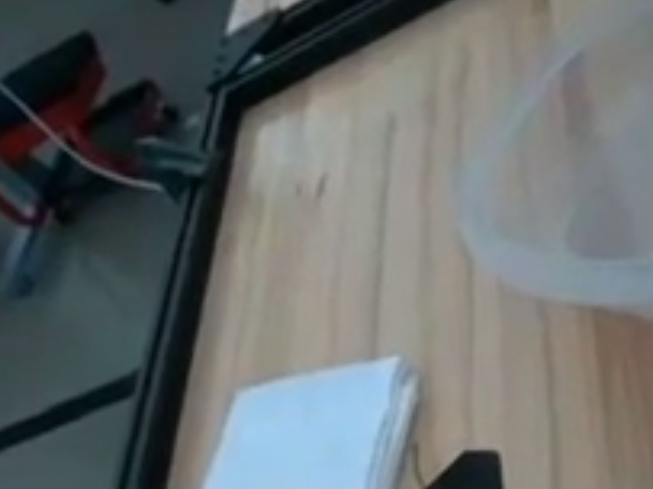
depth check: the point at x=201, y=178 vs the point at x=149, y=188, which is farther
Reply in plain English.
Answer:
The point at x=149, y=188 is farther.
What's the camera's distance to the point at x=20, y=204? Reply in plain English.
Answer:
Maybe 2956 mm.
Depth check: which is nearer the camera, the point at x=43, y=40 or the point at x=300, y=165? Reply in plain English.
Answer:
The point at x=300, y=165, it seems.
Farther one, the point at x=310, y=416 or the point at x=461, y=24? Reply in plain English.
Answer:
The point at x=461, y=24 is more distant.
